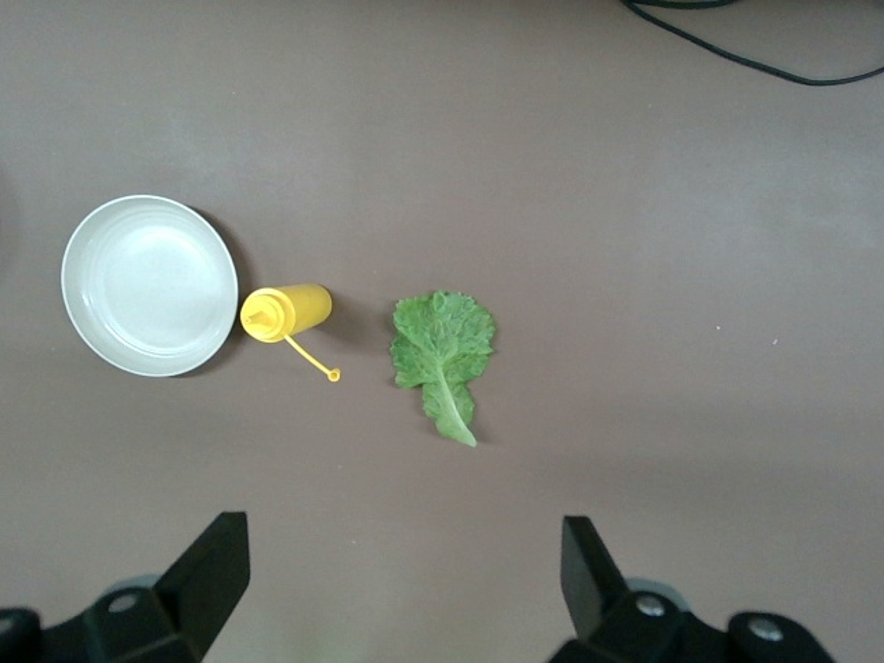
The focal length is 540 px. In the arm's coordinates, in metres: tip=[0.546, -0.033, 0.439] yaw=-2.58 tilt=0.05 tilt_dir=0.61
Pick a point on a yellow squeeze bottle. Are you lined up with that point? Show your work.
Yellow squeeze bottle: pixel (274, 314)
Going straight down, the gripper lands at: (450, 342)
Offset right in the image ≈ -0.149 m
Offset up in the image ≈ 0.043 m
Image right, in the arm's axes = (cos(yaw), sin(yaw)) = (cos(-2.58), sin(-2.58)) = (-0.846, -0.533)
Image up, in the arm's axes = (-sin(yaw), cos(yaw)) = (0.533, -0.846)
Move = offset right × image right + offset up × image up = -0.149 × (-0.846, -0.533) + 0.043 × (0.533, -0.846) = (0.149, 0.043) m
New position = tip + move = (0.546, -0.033) + (0.149, 0.043) = (0.695, 0.010) m
Length of the move = √(0.149² + 0.043²) = 0.155 m
Lined up (within 0.02 m)? 0.155 ≥ 0.02, so no
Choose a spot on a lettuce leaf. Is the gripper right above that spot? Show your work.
Lettuce leaf: pixel (439, 348)
Going straight down, the gripper lands at: (450, 342)
Offset right in the image ≈ -0.012 m
Offset up in the image ≈ -0.006 m
Image right, in the arm's axes = (cos(yaw), sin(yaw)) = (cos(-2.58), sin(-2.58)) = (-0.846, -0.533)
Image up, in the arm's axes = (-sin(yaw), cos(yaw)) = (0.533, -0.846)
Move = offset right × image right + offset up × image up = -0.012 × (-0.846, -0.533) + (-0.006) × (0.533, -0.846) = (0.007, 0.011) m
New position = tip + move = (0.546, -0.033) + (0.007, 0.011) = (0.553, -0.022) m
Length of the move = √(0.007² + 0.011²) = 0.013 m
Lined up (within 0.02 m)? 0.013 < 0.02, so yes
